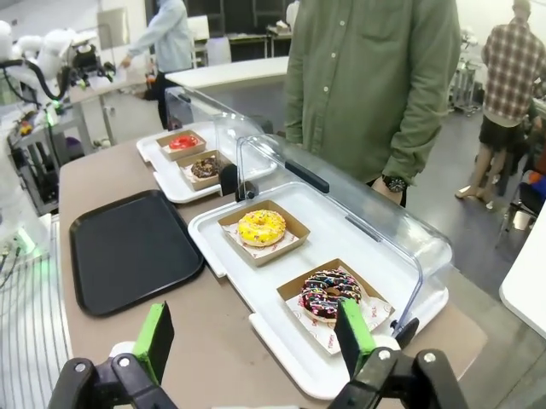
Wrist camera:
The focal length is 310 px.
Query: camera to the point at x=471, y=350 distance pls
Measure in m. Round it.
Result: 0.37 m
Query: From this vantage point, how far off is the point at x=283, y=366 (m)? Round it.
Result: 0.39 m
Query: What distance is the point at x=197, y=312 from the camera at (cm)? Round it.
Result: 50 cm
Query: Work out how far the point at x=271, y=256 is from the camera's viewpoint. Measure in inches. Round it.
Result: 22 in
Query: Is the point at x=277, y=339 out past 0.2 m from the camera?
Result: Yes
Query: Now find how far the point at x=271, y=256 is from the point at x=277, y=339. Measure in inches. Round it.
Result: 7 in
